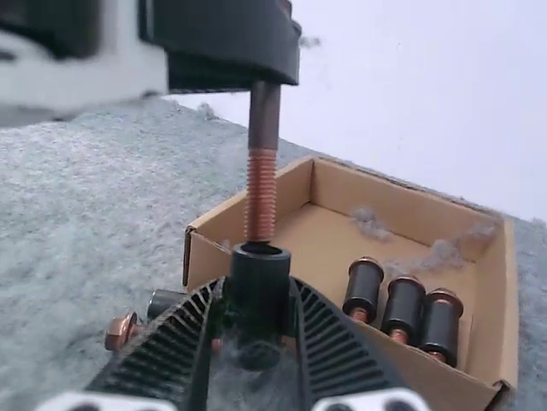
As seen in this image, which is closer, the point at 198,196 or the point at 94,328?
the point at 94,328

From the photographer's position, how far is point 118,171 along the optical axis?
13.60 inches

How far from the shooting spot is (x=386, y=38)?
0.371 meters

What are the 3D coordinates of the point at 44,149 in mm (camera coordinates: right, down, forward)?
(-213, -51, 368)

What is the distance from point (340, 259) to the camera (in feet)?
0.910

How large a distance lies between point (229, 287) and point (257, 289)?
0.037 ft

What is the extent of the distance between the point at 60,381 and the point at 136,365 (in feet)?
0.353

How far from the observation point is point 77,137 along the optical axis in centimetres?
40.1

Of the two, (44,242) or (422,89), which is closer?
(44,242)

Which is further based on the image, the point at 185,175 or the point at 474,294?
the point at 185,175

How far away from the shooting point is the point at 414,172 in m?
0.417

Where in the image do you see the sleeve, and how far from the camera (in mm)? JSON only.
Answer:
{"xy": [257, 292], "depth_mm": 114}

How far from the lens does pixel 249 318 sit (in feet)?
0.372

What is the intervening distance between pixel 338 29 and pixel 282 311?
0.350 metres

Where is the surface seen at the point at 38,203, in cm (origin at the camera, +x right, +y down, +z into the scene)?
(-17.2, 0.0, 28.9)

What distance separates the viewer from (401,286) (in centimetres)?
22.4

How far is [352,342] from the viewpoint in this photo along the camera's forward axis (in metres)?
0.092

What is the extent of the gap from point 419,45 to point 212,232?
0.272 m
